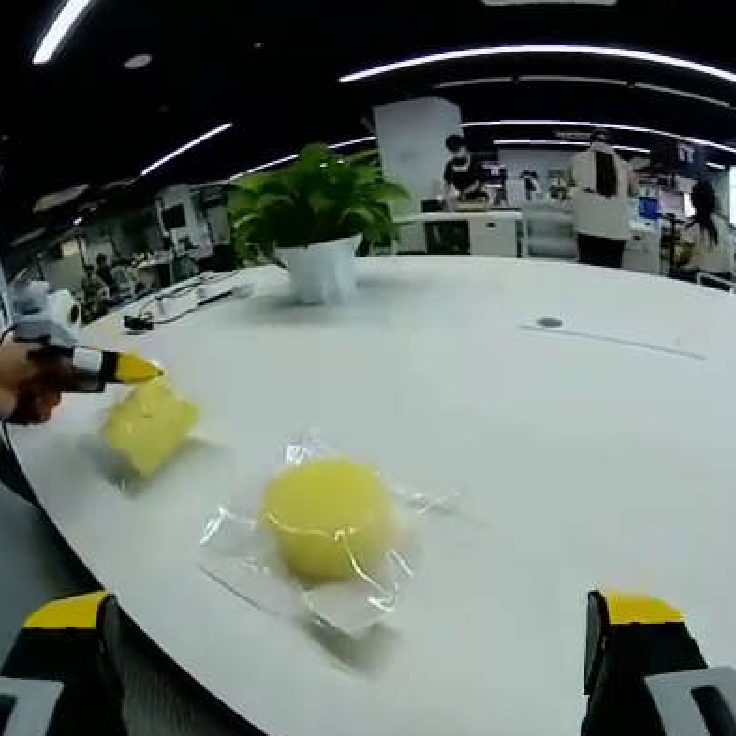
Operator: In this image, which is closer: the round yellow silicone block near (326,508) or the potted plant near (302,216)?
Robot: The round yellow silicone block.
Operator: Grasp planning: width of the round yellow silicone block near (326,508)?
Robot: 7.3 centimeters.
